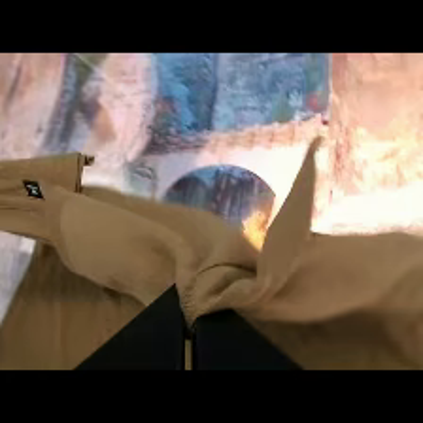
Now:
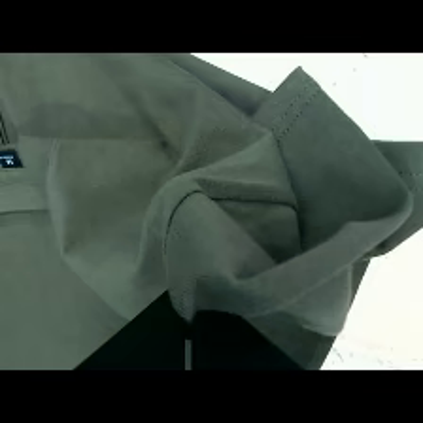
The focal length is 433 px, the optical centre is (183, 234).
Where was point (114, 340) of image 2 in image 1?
on the gripper
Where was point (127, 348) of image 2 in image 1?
on the gripper
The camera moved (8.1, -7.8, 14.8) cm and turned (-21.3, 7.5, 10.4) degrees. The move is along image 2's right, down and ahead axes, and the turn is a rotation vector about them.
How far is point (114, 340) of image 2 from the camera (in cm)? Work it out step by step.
In image 1: it moves with the camera, so can't triangulate
Depth by eye ≈ 13.2 cm
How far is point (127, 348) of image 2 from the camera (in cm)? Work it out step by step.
In image 1: it moves with the camera, so can't triangulate
Depth by eye ≈ 13.0 cm
